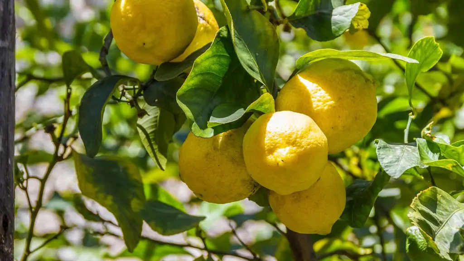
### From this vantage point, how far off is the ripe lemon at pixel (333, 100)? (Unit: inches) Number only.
23.1

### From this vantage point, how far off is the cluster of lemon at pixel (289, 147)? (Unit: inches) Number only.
21.7

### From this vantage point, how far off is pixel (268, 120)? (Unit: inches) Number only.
22.3

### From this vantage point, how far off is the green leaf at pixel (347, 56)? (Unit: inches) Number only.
23.2

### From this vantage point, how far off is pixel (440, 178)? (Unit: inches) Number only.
33.7

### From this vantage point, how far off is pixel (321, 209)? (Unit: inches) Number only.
23.4

